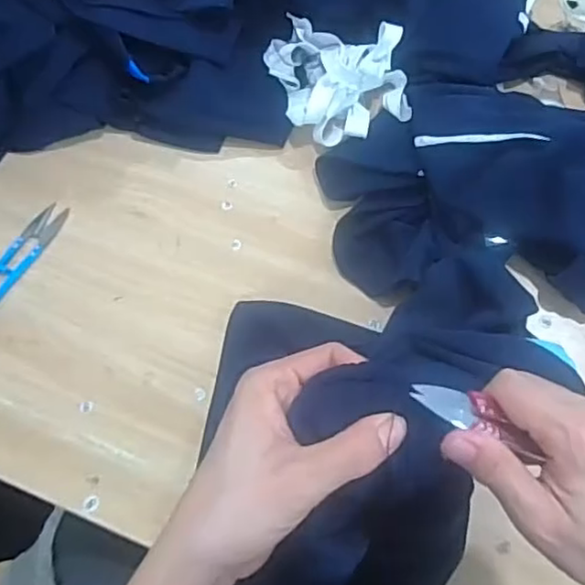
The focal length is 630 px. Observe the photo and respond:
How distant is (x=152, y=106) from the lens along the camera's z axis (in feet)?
2.174

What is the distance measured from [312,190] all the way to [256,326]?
14.6 cm

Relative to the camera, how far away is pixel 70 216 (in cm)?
65.2

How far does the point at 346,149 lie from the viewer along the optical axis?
63.4 cm

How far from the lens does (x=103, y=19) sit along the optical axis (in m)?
0.615

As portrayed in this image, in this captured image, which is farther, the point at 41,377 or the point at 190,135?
the point at 190,135

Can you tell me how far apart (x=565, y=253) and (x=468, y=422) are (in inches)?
11.20

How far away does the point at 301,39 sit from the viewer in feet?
2.047

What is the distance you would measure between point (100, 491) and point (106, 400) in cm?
6.9

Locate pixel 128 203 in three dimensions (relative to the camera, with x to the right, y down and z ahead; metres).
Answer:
(-0.158, -0.092, 0.650)

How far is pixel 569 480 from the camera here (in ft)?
0.936

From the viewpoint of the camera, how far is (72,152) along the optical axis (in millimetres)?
675

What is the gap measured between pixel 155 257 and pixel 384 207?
22.3 centimetres

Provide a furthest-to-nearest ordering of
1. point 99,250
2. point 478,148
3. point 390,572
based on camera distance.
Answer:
point 99,250 > point 478,148 > point 390,572

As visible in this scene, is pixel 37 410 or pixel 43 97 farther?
pixel 43 97

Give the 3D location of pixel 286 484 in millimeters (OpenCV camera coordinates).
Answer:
(0, 79, 292)

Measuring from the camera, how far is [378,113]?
2.125ft

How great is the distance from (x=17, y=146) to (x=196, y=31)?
0.215 m

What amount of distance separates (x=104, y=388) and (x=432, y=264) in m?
0.300

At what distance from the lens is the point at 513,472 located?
0.965 feet

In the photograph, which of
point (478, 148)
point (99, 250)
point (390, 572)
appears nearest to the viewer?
point (390, 572)

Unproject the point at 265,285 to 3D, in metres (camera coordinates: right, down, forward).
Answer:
(-0.022, -0.010, 0.611)

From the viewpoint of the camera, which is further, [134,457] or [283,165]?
[283,165]
